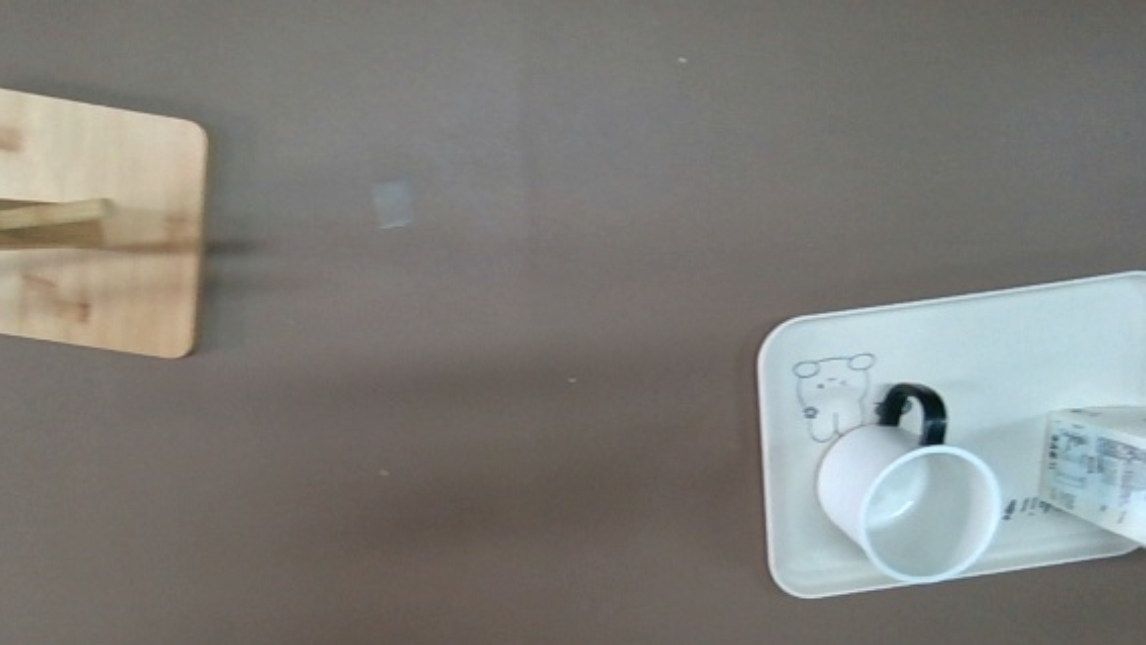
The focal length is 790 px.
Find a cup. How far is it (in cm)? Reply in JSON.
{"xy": [914, 498], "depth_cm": 59.7}
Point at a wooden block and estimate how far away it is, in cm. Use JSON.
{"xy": [21, 148], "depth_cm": 51.9}
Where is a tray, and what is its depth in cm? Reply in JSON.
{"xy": [1009, 356], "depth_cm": 57.1}
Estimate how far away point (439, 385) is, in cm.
56.6
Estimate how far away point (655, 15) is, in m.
0.52
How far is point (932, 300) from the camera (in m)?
0.56
